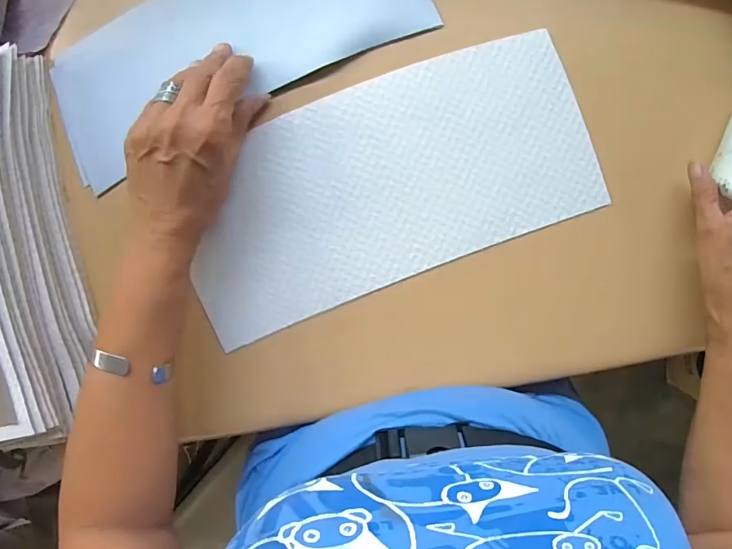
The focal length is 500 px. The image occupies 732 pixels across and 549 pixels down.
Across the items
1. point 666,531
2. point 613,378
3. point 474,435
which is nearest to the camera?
point 666,531

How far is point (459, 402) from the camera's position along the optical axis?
30.2 cm

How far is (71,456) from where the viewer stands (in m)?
0.242

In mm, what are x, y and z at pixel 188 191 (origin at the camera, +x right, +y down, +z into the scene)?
(-97, -49, 262)

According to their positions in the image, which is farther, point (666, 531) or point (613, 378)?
point (613, 378)

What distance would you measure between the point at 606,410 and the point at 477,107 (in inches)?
42.82

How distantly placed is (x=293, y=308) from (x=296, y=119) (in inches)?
4.93

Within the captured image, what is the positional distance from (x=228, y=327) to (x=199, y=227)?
84 millimetres

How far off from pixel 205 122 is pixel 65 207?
14.6 centimetres

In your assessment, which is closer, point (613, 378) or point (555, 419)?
point (555, 419)

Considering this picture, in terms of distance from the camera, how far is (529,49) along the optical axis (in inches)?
11.83

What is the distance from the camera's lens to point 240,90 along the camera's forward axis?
0.881ft

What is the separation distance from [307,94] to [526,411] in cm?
25.1

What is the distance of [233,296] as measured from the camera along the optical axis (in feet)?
1.094

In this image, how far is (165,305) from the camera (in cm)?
26.8

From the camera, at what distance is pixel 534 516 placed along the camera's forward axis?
187mm

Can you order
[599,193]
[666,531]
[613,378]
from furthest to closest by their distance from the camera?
[613,378]
[599,193]
[666,531]

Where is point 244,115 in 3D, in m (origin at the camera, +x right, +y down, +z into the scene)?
(-0.075, -0.100, 0.294)

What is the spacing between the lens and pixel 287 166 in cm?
31.8

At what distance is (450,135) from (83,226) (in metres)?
0.270

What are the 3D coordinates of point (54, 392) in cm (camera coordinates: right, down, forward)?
(-21.1, 6.7, 28.2)

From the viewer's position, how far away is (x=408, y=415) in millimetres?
294
